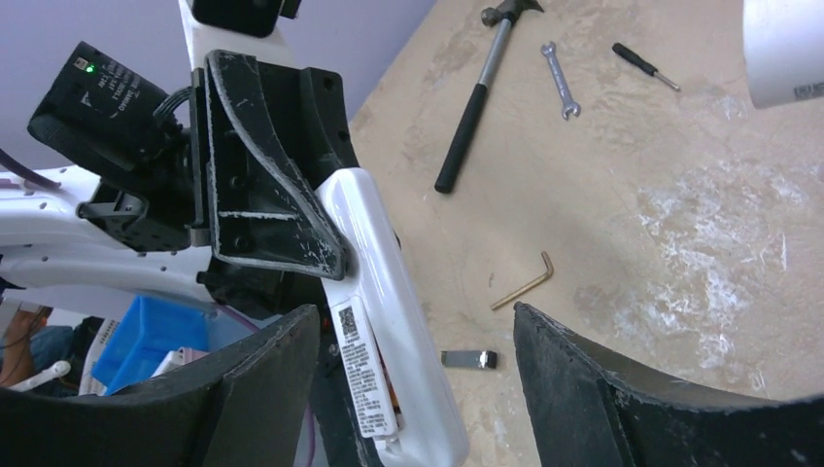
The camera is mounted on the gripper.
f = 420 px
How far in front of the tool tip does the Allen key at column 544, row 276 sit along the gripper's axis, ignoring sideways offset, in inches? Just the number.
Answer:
4.7
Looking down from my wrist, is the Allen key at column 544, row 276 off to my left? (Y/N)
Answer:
N
